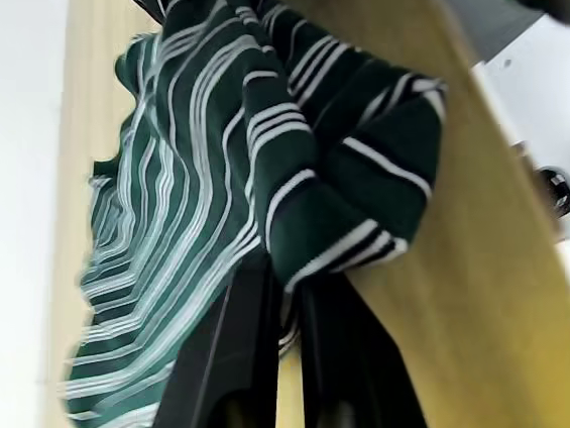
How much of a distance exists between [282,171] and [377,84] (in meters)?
0.039

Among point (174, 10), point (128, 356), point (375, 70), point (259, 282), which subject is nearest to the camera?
point (259, 282)

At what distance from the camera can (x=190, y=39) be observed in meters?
0.144

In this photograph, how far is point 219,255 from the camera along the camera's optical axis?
5.60 inches

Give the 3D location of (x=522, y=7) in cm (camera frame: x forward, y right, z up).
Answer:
(10.0, 7.6, 6.6)

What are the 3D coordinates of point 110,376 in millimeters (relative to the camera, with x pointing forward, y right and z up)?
(197, -116, -107)

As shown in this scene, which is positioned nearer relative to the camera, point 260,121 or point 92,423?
point 260,121

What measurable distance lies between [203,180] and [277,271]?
90mm

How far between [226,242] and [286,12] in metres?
0.098

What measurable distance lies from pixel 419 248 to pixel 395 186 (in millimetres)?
21

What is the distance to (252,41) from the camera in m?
0.120

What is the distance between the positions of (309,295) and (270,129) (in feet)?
0.165

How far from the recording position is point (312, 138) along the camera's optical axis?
3.31 inches

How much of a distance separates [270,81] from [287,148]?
0.117ft

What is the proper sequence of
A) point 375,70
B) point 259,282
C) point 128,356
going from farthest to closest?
point 128,356 → point 375,70 → point 259,282

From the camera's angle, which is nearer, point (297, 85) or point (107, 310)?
point (297, 85)

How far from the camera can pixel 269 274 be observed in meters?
0.069

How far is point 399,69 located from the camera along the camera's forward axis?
0.094 meters

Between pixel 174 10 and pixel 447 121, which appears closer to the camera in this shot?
pixel 447 121

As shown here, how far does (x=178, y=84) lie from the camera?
14.5 centimetres

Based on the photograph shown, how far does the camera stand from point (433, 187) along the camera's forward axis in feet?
0.264

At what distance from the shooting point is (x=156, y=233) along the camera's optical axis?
202 mm

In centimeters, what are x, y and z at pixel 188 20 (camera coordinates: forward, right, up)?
(14.7, -4.6, 9.1)
